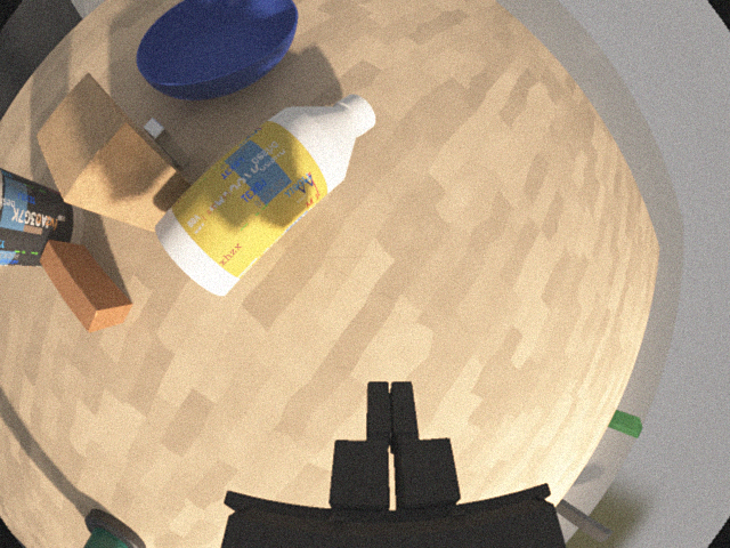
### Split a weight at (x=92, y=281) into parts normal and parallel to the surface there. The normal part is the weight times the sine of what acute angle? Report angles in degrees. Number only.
0

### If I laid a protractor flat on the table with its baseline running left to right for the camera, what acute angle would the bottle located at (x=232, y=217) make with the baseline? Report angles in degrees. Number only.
45

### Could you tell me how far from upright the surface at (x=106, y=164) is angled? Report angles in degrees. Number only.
0

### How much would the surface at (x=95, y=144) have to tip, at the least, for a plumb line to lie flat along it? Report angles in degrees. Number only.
89

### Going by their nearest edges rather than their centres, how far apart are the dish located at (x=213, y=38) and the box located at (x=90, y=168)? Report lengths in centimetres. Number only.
3

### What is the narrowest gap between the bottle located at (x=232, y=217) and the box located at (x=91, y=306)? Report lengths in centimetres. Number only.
7

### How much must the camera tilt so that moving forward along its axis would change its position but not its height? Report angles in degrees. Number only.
75

